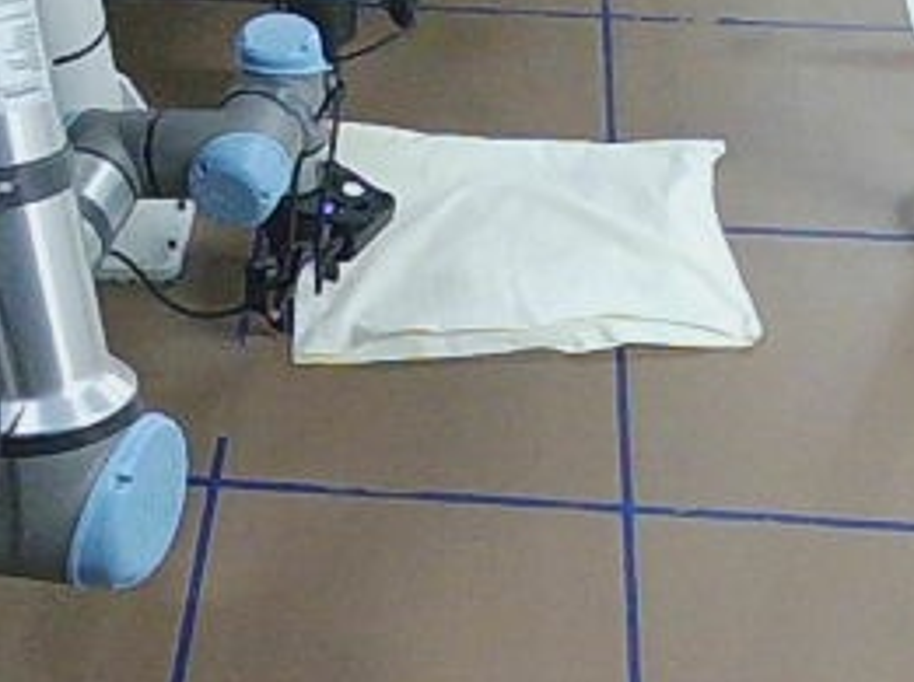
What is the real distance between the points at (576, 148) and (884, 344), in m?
0.420
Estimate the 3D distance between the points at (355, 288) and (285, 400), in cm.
16.1
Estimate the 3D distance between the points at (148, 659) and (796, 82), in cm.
110.0
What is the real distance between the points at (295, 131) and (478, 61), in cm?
62.6
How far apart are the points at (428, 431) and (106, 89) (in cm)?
48.7
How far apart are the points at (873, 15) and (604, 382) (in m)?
0.770
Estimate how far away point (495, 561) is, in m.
1.199
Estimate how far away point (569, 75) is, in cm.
162.4
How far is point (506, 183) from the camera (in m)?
1.490
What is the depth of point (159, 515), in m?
0.845
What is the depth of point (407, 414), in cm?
130.1
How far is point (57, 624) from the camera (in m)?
1.156
